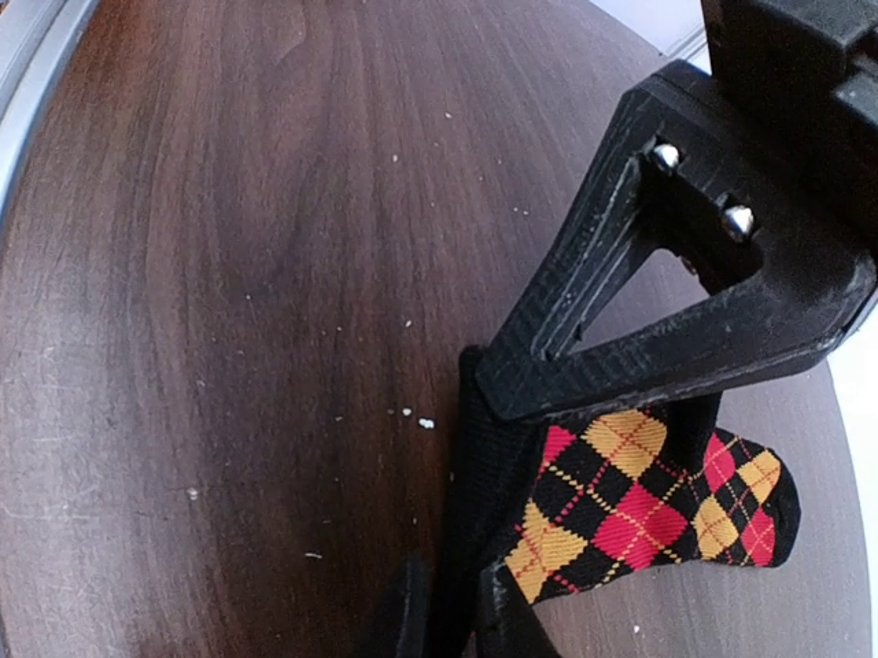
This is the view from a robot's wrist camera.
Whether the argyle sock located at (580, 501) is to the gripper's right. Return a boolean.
True

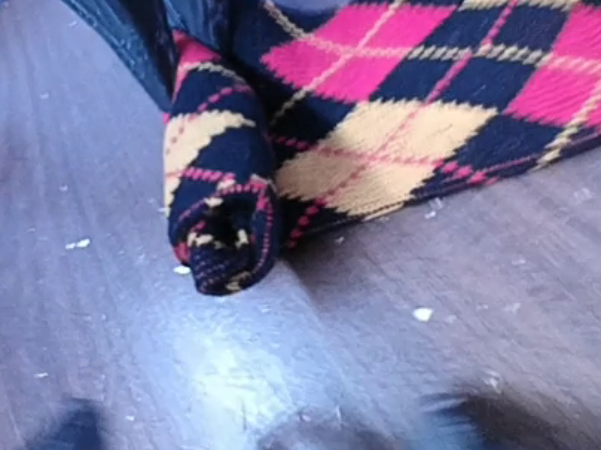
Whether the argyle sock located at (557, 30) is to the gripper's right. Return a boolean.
True

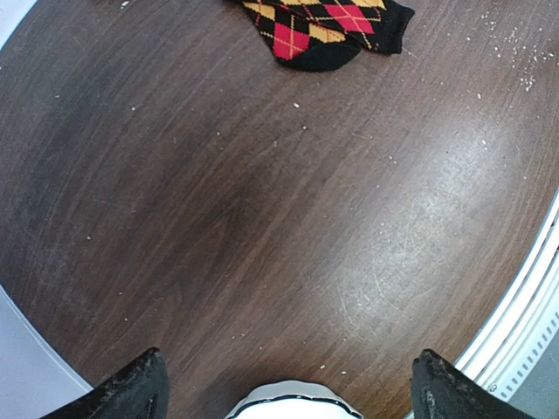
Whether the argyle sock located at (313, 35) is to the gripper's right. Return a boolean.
True

